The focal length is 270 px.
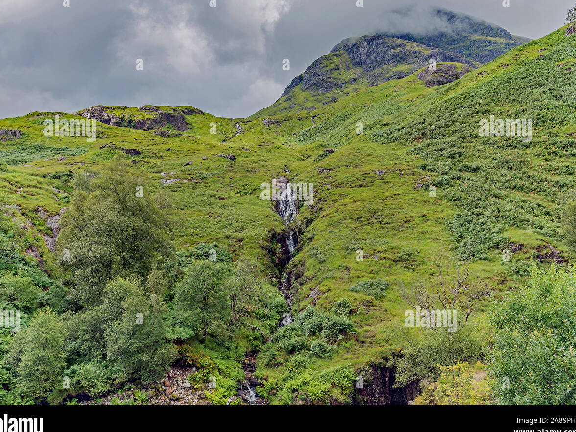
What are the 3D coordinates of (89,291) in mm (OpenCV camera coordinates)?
(-18913, 7124, 25893)

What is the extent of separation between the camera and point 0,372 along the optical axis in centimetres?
1855

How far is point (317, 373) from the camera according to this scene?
80.8 ft

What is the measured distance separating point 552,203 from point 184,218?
191ft

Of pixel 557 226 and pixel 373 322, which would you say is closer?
pixel 373 322

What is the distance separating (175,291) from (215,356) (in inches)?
374

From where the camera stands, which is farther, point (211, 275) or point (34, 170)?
point (34, 170)

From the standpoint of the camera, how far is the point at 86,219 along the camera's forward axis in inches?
1156

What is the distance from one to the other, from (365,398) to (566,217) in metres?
31.9

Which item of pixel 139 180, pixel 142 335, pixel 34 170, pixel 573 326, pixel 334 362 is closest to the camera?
pixel 573 326

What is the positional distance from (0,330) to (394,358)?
3237 cm

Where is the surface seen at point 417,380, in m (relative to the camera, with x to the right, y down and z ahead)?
(10.69, 13.57, 22.60)

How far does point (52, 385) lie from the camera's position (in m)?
19.2

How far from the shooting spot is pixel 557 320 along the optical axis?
15.0m

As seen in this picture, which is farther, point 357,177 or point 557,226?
point 357,177

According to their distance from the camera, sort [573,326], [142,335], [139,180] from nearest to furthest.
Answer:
[573,326] < [142,335] < [139,180]

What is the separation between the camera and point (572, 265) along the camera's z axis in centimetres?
2974

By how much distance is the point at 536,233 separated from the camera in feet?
127

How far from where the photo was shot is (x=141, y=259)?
97.8 ft

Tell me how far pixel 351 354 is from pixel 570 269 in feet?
58.9

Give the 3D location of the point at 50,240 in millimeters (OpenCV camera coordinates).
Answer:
(-29970, 3040, 34241)

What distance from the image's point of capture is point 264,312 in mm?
35794

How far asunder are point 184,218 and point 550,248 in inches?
1938
